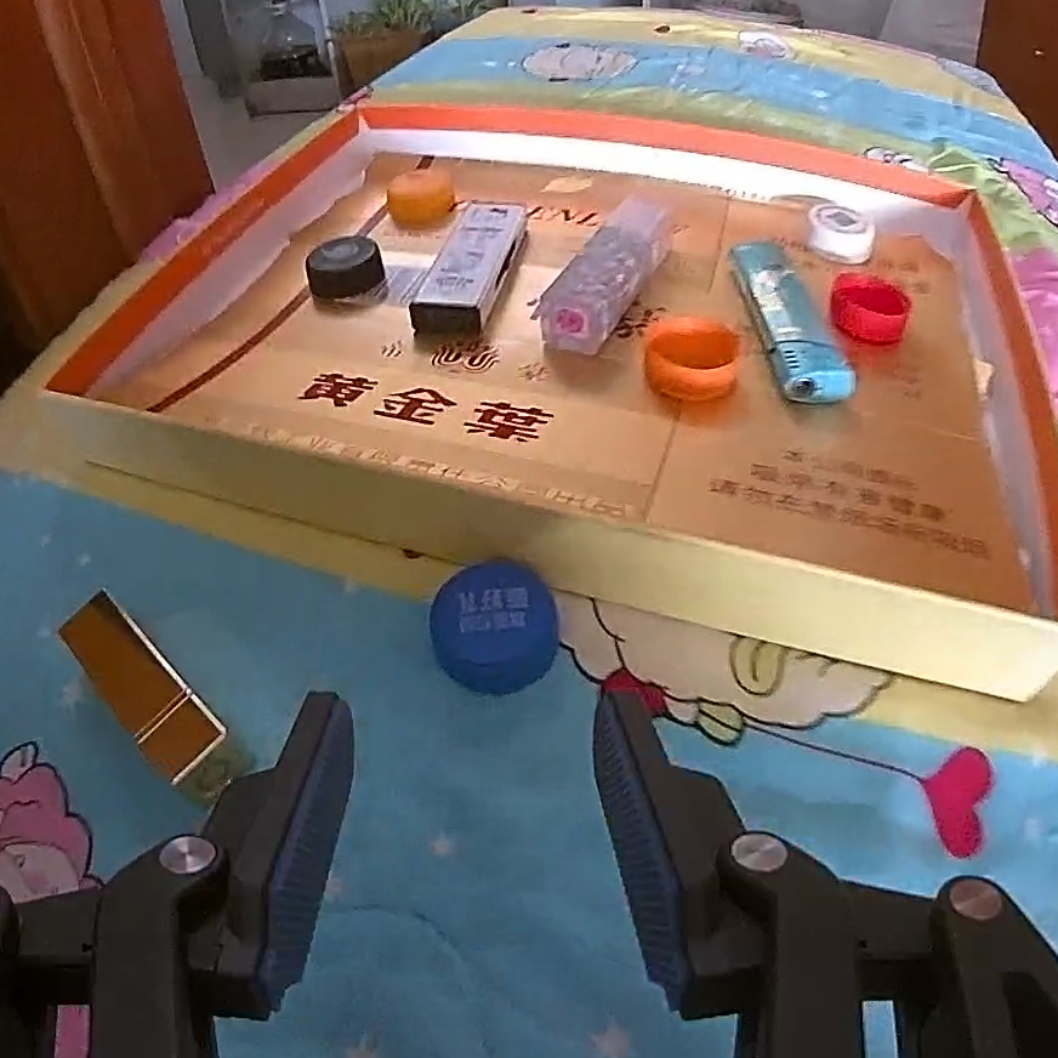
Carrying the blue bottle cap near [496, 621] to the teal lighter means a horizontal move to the right in the frame.
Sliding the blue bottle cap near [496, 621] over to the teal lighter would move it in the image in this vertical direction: up.
